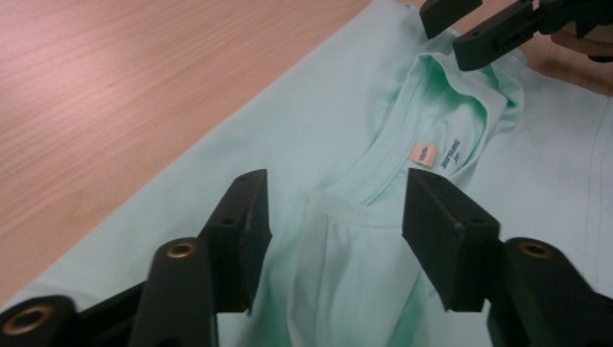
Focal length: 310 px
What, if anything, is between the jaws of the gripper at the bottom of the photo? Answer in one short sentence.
A fold of pale mint fabric lies between its open jaws, with no clear grip on it.
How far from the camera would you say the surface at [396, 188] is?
Its depth is about 16.3 centimetres.
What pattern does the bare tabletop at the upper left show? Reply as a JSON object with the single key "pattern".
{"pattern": "wood grain"}
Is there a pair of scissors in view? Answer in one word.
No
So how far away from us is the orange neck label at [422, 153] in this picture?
Approximately 17.6 centimetres.
